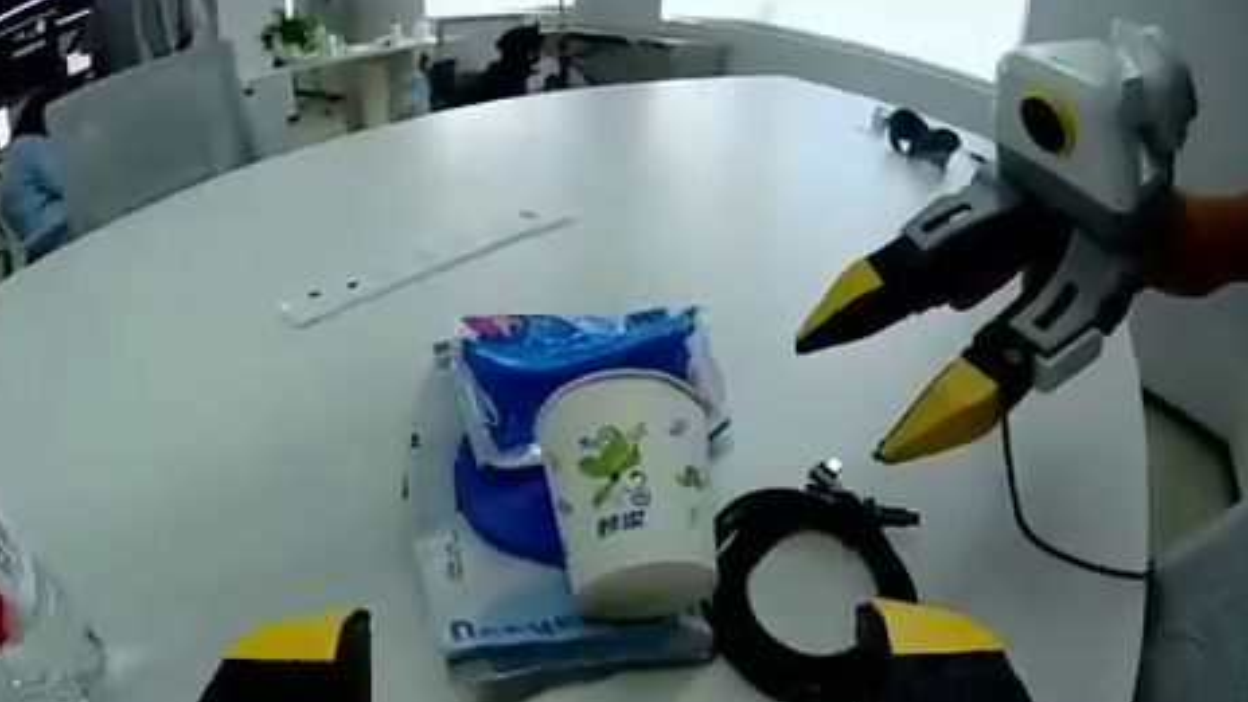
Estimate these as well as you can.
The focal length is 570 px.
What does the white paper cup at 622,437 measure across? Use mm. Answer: 57 millimeters
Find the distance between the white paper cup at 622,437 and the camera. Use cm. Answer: 20.8 centimeters
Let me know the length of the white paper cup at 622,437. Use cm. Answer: 9.6 centimeters
